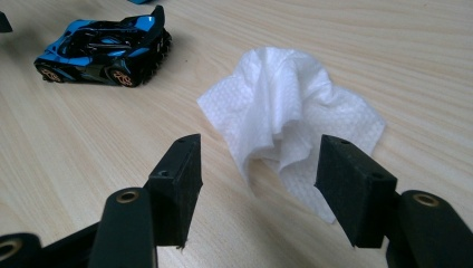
I need the wipe at the car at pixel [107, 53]. Do I move it left or right in the picture?
a: left
b: right
Answer:
a
Judging by the image, which way, down or up, should the wipe go to reach the car?
a: down
b: up
Answer:
b
In camera depth, does carrying the wipe to the car take it farther from the lens or closer to the lens?
a: closer
b: farther
Answer:
b
